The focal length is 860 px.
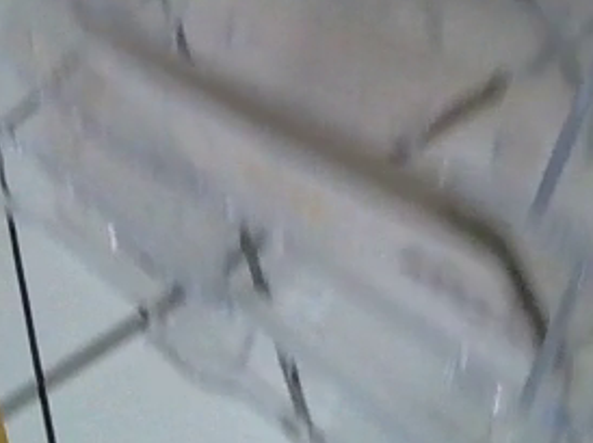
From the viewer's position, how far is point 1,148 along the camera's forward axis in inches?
12.72

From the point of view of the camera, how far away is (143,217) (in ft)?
0.88

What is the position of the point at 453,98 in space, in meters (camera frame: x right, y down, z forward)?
(0.038, -0.030, 0.206)

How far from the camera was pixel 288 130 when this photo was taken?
9.33 inches

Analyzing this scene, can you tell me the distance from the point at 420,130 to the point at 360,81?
0.02m

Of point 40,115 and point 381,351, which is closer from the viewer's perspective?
point 381,351

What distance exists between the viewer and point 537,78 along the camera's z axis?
0.19 metres

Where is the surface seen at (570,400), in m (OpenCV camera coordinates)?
(0.057, 0.037, 0.183)

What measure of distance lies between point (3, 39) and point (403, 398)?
0.22m

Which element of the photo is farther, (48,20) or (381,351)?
(48,20)

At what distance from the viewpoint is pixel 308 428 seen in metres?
0.22

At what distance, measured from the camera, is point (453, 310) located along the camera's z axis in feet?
0.66

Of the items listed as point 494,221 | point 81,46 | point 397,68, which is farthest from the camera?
point 81,46

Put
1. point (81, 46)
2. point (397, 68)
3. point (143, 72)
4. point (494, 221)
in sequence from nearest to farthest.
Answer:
point (494, 221) → point (397, 68) → point (143, 72) → point (81, 46)

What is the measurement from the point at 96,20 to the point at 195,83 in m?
0.06

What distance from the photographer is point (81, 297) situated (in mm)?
284

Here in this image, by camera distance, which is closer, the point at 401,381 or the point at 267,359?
the point at 401,381

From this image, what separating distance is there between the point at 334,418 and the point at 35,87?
174mm

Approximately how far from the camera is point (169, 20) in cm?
27.2

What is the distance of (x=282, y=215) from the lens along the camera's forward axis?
9.25 inches

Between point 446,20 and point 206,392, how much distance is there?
0.397 feet

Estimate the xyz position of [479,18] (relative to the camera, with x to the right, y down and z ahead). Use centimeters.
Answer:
(4.4, -4.9, 20.4)

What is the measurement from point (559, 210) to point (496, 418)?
0.05 meters
